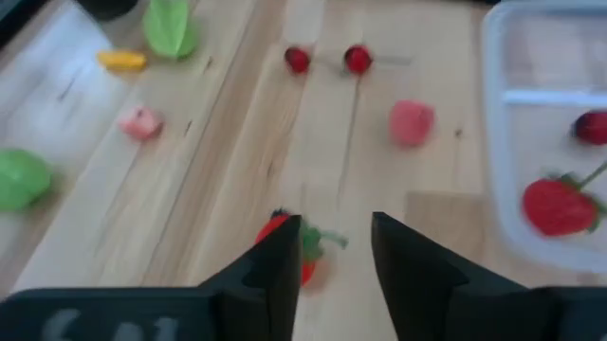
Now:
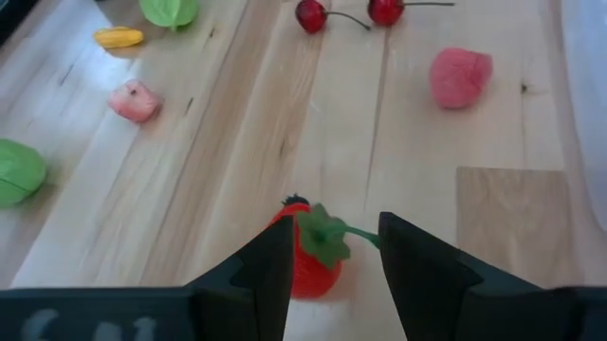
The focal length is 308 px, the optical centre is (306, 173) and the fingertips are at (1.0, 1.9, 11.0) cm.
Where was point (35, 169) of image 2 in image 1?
[43, 177]
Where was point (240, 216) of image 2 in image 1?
[233, 225]
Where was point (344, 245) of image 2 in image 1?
[319, 248]
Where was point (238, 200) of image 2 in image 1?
[232, 211]
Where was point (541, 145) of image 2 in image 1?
[467, 176]
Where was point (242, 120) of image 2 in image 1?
[235, 144]
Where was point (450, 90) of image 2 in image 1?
[403, 133]
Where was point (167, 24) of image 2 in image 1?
[169, 53]
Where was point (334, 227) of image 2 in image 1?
[312, 234]
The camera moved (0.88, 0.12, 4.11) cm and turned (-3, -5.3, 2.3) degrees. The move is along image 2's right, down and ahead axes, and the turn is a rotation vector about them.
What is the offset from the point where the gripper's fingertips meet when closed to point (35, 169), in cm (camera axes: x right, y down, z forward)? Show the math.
Match in image 1: (43, 177)
Lens distortion: small
With the camera's turn undone = (43, 177) rotated by (3, 5.3, -2.3) degrees = (89, 170)
Shift in x = 89 - 35 = 54 px
Pixels from centre = 89 - 306 = -217 px
Depth = (focal length × move right - pixels from centre × move ahead) / shift = (308 × 0.88 - (-217) × 4.11) / 54 = (271.04 - (-891.87)) / 54 = 1162.91 / 54 = 21.5 cm
Right of the camera ≈ -19.2 cm
Down from the camera ≈ -0.3 cm
From the fingertips = (right, down, depth) - fingertips = (-19.2, -0.3, 21.5) - (1.0, 1.9, 11.0) = (-20.2, -2.2, 10.5) cm
Would closing now pinch that exact spot? no
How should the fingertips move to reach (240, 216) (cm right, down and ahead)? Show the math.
Match in image 1: (233, 225)
Lens distortion: small
With the camera's turn undone = (233, 225) rotated by (3, 5.3, -2.3) degrees = (265, 210)
Shift in x = 265 - 240 = 25 px
Pixels from centre = 265 - 306 = -41 px
Depth = (focal length × move right - pixels from centre × move ahead) / shift = (308 × 0.88 - (-41) × 4.11) / 25 = (271.04 - (-168.51)) / 25 = 439.55 / 25 = 17.6 cm
Right of the camera = (x - centre x) × depth / focal length = (240 - 306) × 17.6 / 308 = -3.8 cm
Down from the camera = (y - centre y) × depth / focal length = (216 - 173) × 17.6 / 308 = 2.5 cm
From the fingertips = (right, down, depth) - fingertips = (-3.8, 2.5, 17.6) - (1.0, 1.9, 11.0) = (-4.8, 0.6, 6.6) cm
Would closing now pinch that exact spot? no
